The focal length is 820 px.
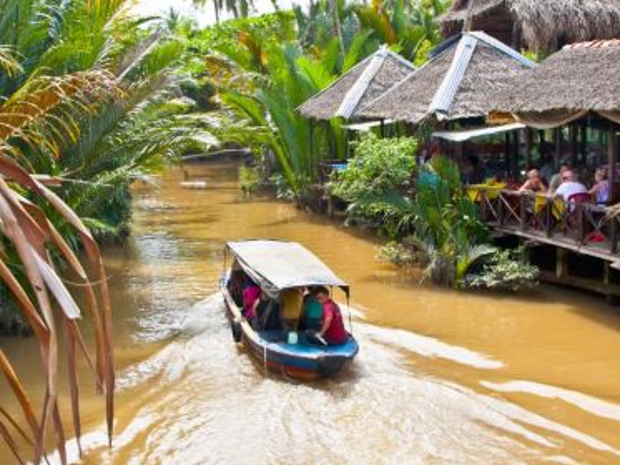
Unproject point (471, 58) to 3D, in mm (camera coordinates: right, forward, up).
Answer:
(3366, 17029, 3628)

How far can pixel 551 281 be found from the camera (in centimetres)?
1403

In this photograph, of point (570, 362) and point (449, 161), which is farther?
point (449, 161)

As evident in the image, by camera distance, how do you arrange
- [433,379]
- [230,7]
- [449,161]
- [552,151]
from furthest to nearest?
[230,7] → [552,151] → [449,161] → [433,379]

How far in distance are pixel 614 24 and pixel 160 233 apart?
12555 mm

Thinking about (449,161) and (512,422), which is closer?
(512,422)

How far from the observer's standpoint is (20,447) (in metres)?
8.48

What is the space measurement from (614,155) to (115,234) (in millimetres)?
10950

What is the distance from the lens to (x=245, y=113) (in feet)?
80.4

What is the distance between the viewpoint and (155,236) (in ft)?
69.0

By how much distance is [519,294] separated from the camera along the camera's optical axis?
44.1 ft

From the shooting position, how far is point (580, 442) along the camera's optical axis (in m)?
8.15

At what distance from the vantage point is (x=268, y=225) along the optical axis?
21.8m

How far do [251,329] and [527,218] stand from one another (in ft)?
18.4

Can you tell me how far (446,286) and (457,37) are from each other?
663cm

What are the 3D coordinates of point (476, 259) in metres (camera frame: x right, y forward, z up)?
(2.83, 13.95, -0.46)

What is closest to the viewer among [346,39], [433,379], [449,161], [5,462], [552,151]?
[5,462]

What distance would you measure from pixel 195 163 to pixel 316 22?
1261 centimetres

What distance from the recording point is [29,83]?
329 inches

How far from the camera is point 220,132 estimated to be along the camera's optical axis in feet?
85.6

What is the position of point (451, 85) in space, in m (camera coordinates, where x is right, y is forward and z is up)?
(2.81, 16.26, 2.93)

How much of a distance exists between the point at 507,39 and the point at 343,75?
450cm

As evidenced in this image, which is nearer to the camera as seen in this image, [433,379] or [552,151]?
[433,379]
